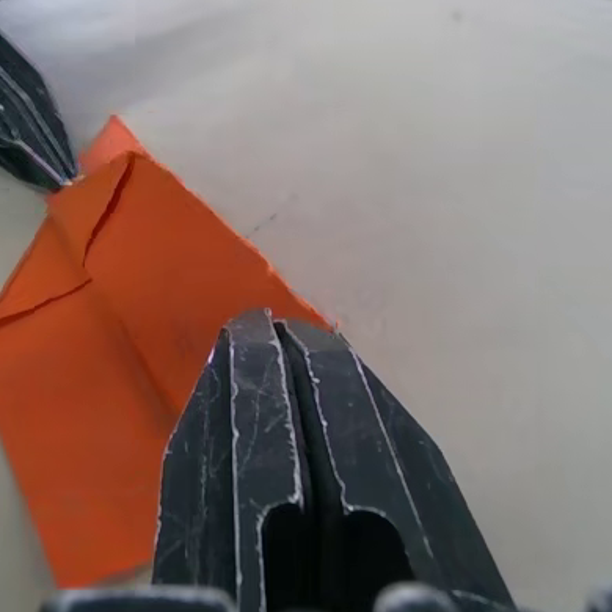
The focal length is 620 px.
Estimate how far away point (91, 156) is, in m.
0.20
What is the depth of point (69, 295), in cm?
16.1
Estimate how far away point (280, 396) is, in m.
0.07
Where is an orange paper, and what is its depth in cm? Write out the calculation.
Pixel: (90, 349)
Endpoints: (21, 487), (218, 217)
Size in pixels = √((218 − 21)² + (487 − 217)²) = 334 px
Real size ≈ 7.9 cm
Distance = focal length × real size ÷ size in pixels = 620 × 7.9 ÷ 334 = 14.7 cm
